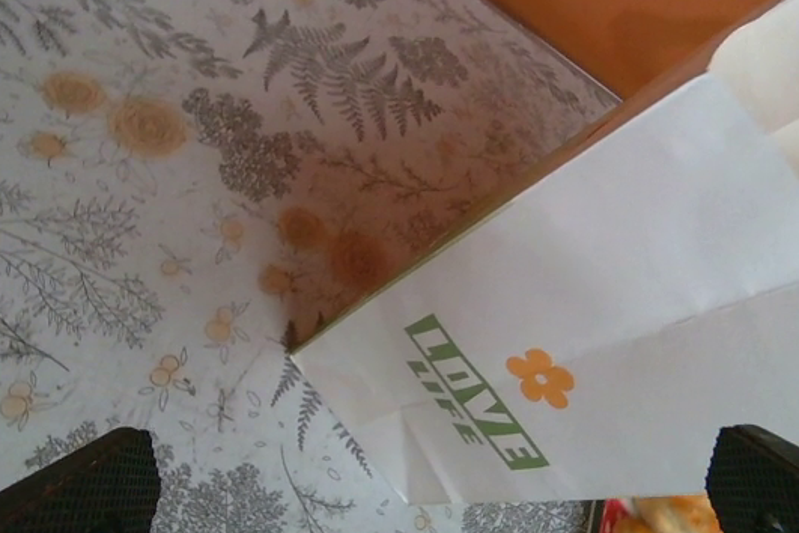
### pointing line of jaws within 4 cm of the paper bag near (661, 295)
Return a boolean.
false

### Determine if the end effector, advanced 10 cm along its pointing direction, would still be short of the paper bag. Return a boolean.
false

